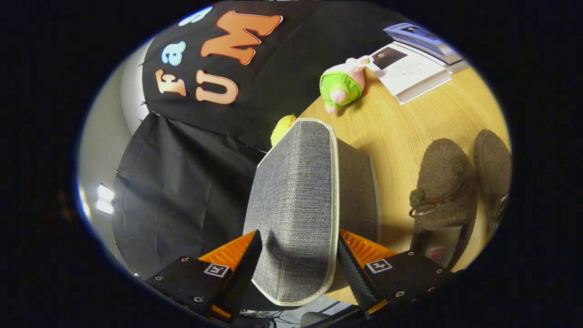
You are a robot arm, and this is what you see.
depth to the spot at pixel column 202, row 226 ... 31.6 inches
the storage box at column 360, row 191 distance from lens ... 7.8 inches
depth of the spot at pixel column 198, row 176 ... 35.5 inches
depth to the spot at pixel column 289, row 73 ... 21.6 inches
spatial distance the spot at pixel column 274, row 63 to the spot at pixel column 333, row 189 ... 27.1 inches
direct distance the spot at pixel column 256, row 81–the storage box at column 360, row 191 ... 29.4 inches
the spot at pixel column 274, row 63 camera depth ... 19.6 inches
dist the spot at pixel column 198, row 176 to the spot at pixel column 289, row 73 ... 37.1 inches
